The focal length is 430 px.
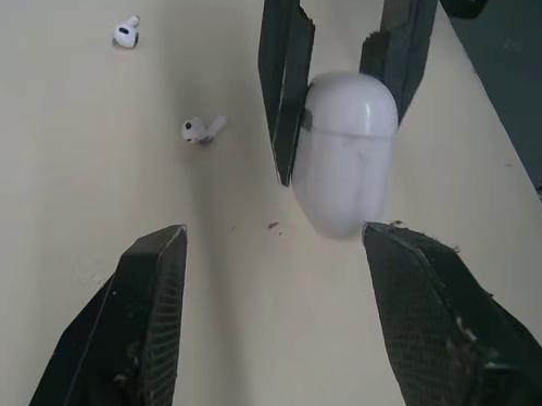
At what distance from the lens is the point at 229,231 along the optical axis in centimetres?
21.9

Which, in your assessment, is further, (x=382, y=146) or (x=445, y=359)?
(x=382, y=146)

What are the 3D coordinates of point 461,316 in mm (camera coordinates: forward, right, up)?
(64, 28, -17)

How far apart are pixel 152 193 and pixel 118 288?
0.164m

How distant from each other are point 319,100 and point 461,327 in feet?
0.204

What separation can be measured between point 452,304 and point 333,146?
4.8 centimetres

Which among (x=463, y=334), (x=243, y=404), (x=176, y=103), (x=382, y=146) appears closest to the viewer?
(x=463, y=334)

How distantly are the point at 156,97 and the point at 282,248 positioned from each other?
0.124m

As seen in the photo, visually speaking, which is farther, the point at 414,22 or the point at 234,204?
the point at 234,204

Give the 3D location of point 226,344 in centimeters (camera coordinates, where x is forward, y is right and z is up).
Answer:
(19.3, -2.0, -6.4)

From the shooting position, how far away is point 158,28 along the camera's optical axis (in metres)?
0.290

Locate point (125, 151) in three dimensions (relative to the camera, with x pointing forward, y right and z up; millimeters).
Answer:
(238, -83, 29)

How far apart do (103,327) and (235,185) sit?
6.84 inches

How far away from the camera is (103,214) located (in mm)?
218

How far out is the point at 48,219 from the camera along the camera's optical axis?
0.214 m

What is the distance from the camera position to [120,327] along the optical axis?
0.062m

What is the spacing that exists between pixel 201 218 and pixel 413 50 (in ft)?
0.453

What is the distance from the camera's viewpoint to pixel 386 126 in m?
0.101

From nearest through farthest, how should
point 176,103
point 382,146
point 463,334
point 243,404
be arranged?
point 463,334
point 382,146
point 243,404
point 176,103

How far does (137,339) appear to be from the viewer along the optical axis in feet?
0.199

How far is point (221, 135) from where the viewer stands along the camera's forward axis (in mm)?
249

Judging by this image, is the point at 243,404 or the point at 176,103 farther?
the point at 176,103

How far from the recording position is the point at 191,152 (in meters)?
0.241
